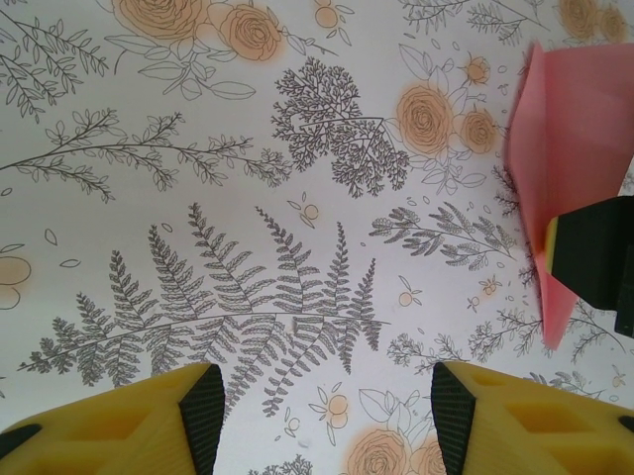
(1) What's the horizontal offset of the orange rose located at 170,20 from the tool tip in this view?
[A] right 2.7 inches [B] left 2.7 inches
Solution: [B] left 2.7 inches
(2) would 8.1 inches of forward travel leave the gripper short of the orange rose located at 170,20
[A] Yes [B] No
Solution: [B] No
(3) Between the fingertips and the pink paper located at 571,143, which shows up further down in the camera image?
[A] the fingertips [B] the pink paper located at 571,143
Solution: [A] the fingertips
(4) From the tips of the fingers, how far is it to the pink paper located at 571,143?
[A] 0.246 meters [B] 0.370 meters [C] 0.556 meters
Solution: [A] 0.246 meters
